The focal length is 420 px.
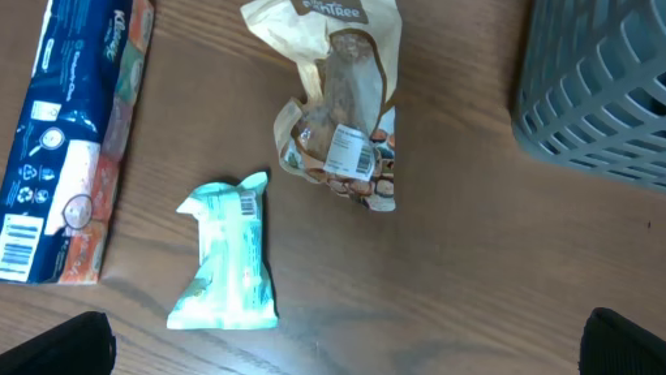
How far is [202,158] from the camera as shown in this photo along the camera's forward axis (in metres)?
0.382

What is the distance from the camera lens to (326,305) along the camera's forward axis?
36.4 centimetres

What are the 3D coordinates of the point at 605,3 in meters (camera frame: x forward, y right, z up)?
(0.242, 0.152, 0.103)

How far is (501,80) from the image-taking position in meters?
0.412

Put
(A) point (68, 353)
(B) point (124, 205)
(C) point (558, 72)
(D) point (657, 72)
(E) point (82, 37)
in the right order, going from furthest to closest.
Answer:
1. (B) point (124, 205)
2. (E) point (82, 37)
3. (C) point (558, 72)
4. (D) point (657, 72)
5. (A) point (68, 353)

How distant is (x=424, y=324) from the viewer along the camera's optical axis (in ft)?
1.199

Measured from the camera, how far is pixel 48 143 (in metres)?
0.306

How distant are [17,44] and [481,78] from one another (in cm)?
45.0

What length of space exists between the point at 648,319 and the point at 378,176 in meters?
0.264

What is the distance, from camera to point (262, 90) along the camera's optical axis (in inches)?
15.64

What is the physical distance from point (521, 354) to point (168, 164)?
0.351 m

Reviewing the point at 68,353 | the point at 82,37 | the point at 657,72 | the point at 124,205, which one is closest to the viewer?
the point at 68,353

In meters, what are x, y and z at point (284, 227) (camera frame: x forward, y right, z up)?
(0.374, -0.043, -0.035)

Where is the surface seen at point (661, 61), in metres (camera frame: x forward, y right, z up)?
(0.207, 0.155, 0.060)

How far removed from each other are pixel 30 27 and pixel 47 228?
23.1 cm

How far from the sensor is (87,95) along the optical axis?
1.043ft

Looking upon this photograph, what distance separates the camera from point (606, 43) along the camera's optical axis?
235mm

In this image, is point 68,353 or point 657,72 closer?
point 68,353

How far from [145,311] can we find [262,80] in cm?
23.4

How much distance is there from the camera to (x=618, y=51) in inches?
8.98

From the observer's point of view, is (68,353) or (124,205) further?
(124,205)

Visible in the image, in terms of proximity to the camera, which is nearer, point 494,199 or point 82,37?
point 82,37

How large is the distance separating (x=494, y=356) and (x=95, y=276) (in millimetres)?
345
